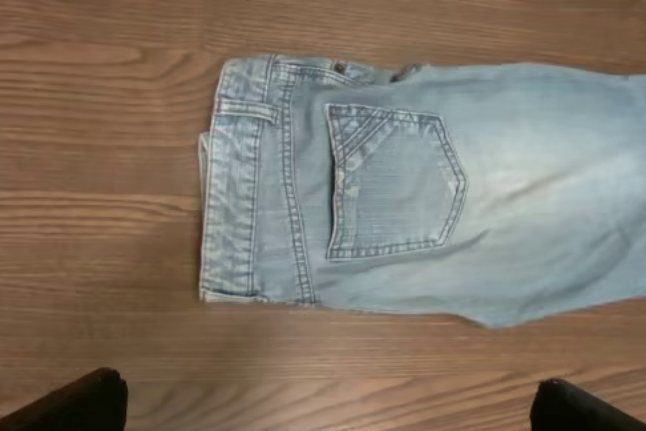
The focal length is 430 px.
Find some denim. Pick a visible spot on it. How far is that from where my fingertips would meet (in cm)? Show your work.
Where the fingertips would meet: pixel (328, 393), depth ≈ 9.5 cm
Denim: pixel (480, 193), depth ≈ 39.2 cm
Forward = object depth − fingertip depth = 39.2 − 9.5 = 29.7 cm
Right of the fingertips ≈ 13.5 cm
Down from the fingertips ≈ -7.6 cm
Total distance = √(forward² + right² + down²) = √(29.7² + 13.5² + (-7.6)²) = 33.5 cm
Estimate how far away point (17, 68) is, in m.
0.342
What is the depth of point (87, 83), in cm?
35.1
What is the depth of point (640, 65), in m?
0.452
